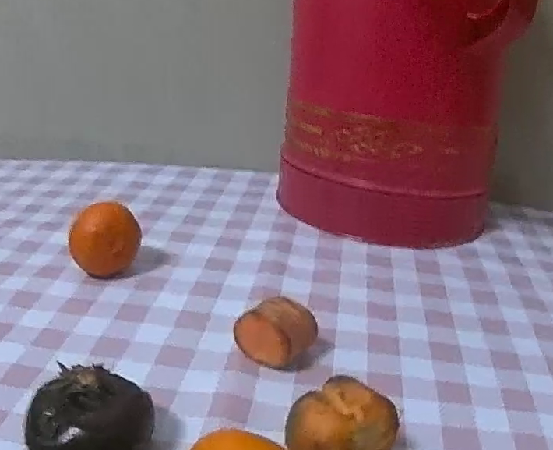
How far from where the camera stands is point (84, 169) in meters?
0.463

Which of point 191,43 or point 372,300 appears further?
point 191,43

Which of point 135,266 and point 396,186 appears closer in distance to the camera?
point 135,266

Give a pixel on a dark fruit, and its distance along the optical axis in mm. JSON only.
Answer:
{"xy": [89, 430], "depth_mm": 160}

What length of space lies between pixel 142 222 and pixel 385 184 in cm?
15.3

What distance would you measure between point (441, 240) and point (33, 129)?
389 millimetres

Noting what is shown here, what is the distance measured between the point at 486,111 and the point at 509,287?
0.363 ft

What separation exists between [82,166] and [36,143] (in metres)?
0.096

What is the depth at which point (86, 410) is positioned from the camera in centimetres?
16.4

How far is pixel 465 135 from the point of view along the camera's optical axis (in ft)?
1.120

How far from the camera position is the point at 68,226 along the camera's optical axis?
35.4 cm

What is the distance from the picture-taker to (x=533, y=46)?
1.433 ft

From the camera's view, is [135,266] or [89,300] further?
[135,266]

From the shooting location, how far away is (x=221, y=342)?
0.809 feet

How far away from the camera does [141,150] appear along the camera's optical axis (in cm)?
51.8

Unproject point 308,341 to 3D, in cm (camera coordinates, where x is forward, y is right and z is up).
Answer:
(23.0, 1.3, -4.6)

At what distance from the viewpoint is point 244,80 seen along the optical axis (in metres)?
0.484

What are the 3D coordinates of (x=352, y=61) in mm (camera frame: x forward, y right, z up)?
(333, 45, 98)
